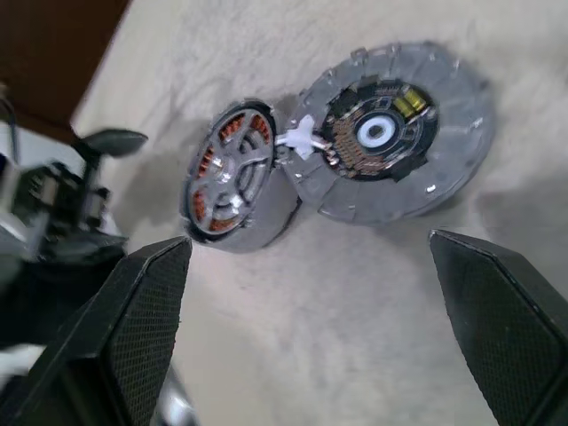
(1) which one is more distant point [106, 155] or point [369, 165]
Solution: Point [106, 155]
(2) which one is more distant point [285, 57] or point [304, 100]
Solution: Point [285, 57]
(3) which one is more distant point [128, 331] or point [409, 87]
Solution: Point [409, 87]
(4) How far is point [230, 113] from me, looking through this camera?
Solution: 21.4 cm
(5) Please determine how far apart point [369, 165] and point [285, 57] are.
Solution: 13.2 cm
